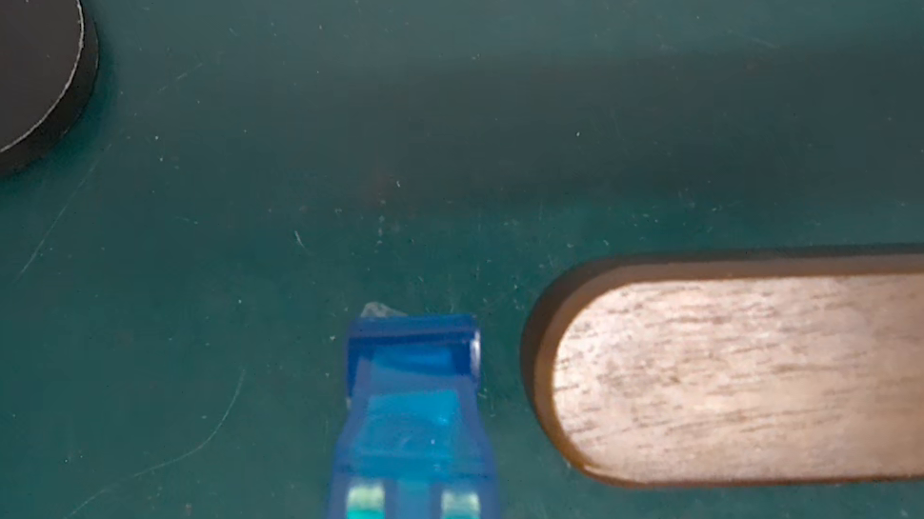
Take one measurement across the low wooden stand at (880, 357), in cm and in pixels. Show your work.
Real span ≈ 4.4 cm
Opposite edges: (877, 249), (885, 478)
Span in the image = √((885 - 877)² + (478 - 249)²) = 229 px
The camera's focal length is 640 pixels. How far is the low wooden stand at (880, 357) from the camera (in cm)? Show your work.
Distance = focal length × real span / span in the image = 640 × 4.4 / 229 = 12.3 cm
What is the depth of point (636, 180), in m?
0.30
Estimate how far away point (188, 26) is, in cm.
32.0
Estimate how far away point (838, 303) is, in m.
0.13
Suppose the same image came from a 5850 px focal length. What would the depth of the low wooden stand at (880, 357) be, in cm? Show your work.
Distance = focal length × real span / span in the image = 5850 × 4.4 / 229 = 112.4 cm
